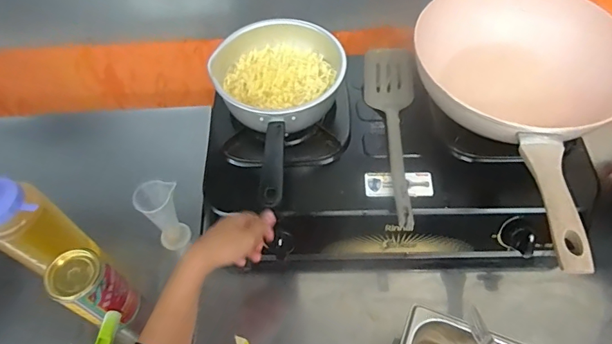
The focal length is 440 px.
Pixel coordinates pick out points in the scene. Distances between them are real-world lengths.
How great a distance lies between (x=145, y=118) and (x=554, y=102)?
717mm

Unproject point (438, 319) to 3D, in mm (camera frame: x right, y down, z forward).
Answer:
(168, 187, 552)

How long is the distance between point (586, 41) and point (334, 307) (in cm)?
54.7

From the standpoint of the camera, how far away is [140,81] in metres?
1.022

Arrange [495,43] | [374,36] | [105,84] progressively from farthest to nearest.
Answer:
1. [105,84]
2. [374,36]
3. [495,43]

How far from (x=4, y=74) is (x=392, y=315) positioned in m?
0.956

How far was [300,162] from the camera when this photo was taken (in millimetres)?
689

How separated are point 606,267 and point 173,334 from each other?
66.1 centimetres

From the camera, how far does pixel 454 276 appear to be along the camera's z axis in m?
0.873

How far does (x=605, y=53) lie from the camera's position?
65.1cm

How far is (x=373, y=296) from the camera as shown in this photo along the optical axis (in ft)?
2.147

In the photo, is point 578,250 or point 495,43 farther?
point 495,43

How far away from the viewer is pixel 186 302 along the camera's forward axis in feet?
1.494

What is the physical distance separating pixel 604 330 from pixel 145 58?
38.88 inches

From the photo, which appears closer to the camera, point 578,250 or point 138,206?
point 578,250

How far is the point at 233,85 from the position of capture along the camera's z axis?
0.684m

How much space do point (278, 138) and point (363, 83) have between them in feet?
0.796

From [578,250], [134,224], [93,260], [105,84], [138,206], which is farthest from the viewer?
[105,84]

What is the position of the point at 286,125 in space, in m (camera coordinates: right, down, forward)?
(-0.028, -0.064, 0.615)

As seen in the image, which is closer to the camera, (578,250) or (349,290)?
(578,250)

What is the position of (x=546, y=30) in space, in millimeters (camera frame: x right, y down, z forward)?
(368, -216, 682)

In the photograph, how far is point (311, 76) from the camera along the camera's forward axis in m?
0.689

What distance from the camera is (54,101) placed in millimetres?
1033
